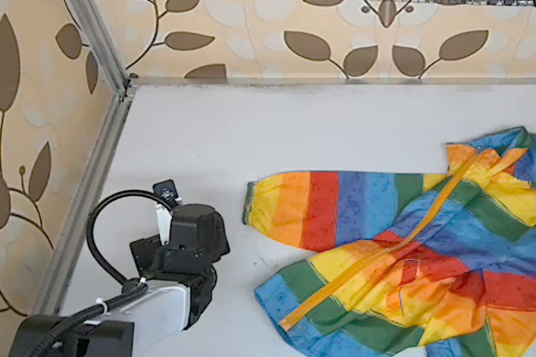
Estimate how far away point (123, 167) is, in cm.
110.5
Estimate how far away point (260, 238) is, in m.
0.985
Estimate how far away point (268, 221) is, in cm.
99.2
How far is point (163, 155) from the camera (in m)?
1.106
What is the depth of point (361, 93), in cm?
121.8
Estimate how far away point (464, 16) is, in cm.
113.0
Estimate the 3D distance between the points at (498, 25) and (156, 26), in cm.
70.7
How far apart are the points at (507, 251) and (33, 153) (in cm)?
82.7
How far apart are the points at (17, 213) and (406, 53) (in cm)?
79.4
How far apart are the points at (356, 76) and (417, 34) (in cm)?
17.7
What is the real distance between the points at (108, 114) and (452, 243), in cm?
80.6
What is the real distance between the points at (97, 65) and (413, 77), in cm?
68.8
